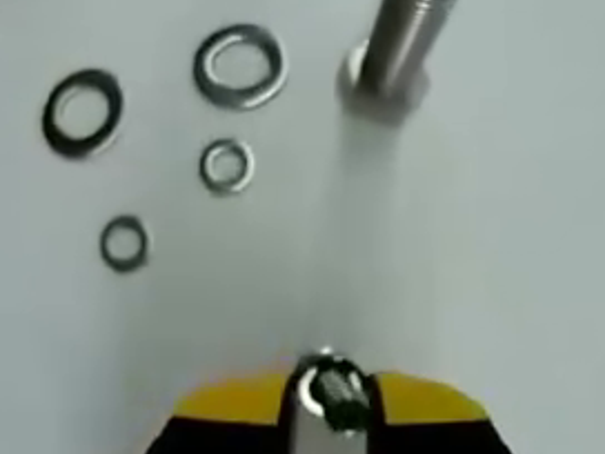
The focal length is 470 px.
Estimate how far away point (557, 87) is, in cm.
17.6
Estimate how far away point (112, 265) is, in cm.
14.5
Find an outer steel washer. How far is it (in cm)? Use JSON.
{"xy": [256, 36], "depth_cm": 17.2}
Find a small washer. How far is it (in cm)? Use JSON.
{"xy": [221, 150], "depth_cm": 15.9}
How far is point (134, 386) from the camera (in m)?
0.13
